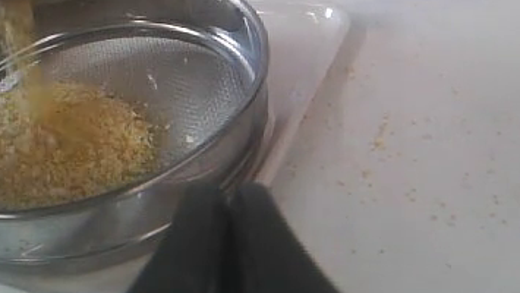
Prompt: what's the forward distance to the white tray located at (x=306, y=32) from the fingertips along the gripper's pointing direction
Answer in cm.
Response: 33.7cm

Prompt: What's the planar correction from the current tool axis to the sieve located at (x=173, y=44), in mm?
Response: left 25mm; down 88mm

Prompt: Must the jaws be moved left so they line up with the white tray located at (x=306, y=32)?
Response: nope

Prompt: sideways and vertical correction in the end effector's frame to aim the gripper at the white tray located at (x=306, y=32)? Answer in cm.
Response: right 6.1cm; down 8.0cm

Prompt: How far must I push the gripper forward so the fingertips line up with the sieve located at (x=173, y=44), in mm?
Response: 339mm

